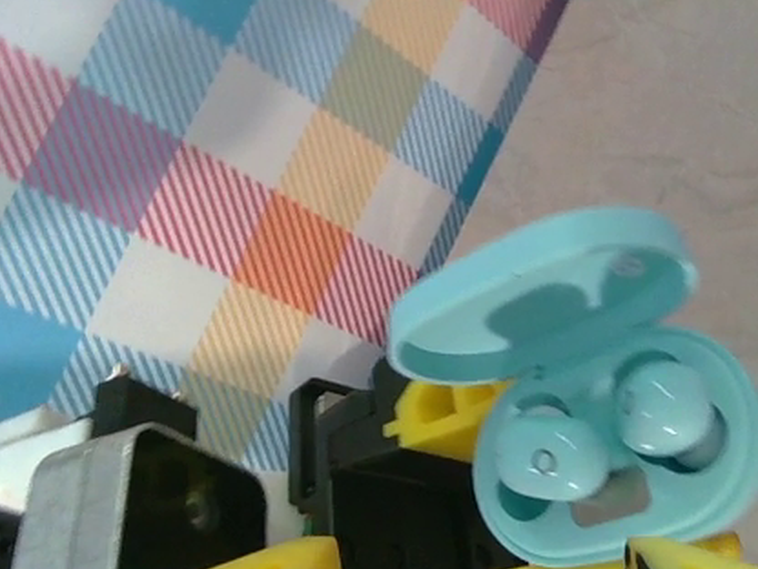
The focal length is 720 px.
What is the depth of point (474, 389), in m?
0.162
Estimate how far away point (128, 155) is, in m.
0.569
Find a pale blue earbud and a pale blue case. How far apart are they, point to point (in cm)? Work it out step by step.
Pale blue earbud: at (553, 456), depth ~ 13.0 cm
Pale blue case: at (556, 305), depth ~ 13.3 cm
Gap in the image plane ~ 2.7 cm
Depth gap = 13.3 - 13.0 = 0.3 cm
Straight-line distance = sqrt(gap in the image plane**2 + depth gap**2) = sqrt(2.7**2 + 0.3**2) = 2.7 cm
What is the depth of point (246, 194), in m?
0.627
